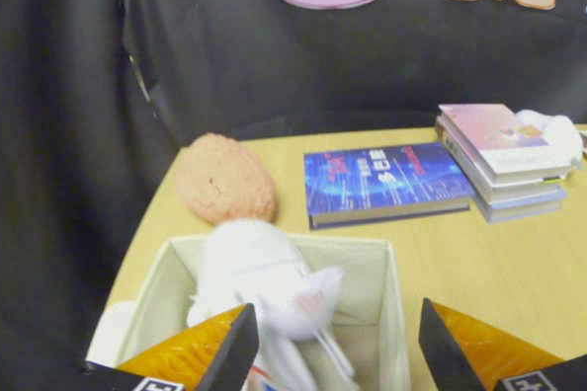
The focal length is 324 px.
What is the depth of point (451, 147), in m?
0.57
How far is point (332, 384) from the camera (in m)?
0.28
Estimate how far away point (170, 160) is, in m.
0.74
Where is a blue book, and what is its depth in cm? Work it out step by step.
Position in the image: (384, 183)
Edge pixels: (306, 191), (466, 176)
Size in the image = sqrt((466 - 306)^2 + (191 - 176)^2) = 161 px
Actual size ≈ 26.1 cm
Distance from the camera = focal length * actual size / size in the image = 324 * 26.1 / 161 = 52.5 cm
